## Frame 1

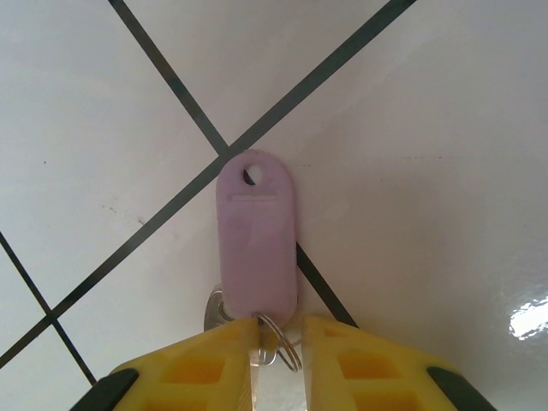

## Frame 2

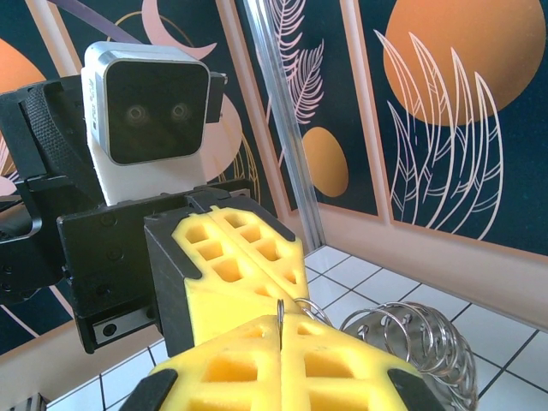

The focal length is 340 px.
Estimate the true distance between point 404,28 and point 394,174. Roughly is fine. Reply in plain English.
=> roughly 0.25 metres
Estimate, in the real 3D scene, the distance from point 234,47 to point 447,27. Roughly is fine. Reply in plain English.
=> approx 0.47 metres
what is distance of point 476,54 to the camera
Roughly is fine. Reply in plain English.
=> Estimated at 0.45 metres.
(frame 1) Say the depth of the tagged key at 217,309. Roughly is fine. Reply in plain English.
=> It's about 0.10 metres away.
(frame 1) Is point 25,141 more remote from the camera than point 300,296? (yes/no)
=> Yes
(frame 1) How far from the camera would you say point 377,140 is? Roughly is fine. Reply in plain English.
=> 0.08 metres.
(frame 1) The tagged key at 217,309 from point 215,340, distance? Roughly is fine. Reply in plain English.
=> Close to 0.03 metres.
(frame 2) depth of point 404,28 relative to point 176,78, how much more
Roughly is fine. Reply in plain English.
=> Estimated 0.38 metres.
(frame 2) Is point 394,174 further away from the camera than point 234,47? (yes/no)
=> No
